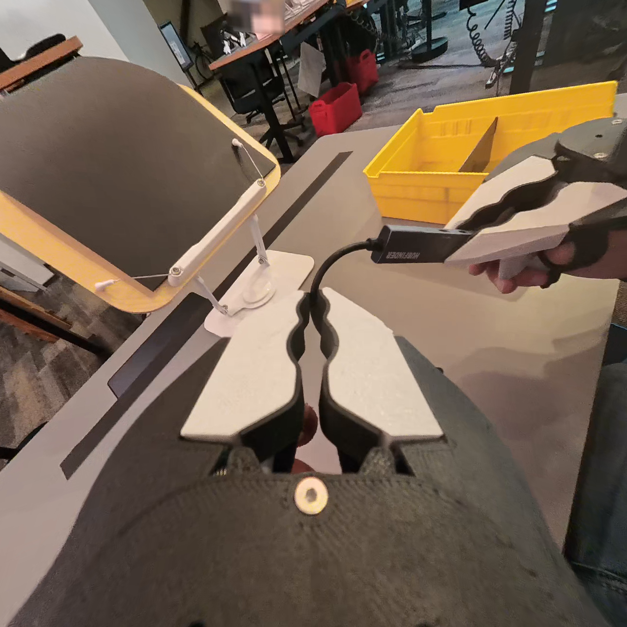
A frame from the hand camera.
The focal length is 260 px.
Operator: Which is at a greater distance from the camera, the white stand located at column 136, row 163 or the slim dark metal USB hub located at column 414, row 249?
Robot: The white stand.
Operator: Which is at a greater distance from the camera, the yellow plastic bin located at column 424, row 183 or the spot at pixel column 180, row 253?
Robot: The yellow plastic bin located at column 424, row 183.
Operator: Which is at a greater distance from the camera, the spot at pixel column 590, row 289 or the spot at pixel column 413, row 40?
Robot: The spot at pixel column 413, row 40.
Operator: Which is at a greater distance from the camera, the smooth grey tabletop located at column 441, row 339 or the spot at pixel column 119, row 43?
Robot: The spot at pixel column 119, row 43.
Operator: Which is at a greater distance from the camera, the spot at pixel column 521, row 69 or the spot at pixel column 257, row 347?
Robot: The spot at pixel column 521, row 69.
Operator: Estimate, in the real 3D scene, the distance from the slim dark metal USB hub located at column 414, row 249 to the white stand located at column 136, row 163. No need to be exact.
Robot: 0.42 meters.
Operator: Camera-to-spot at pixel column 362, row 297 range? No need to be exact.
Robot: 0.43 meters.
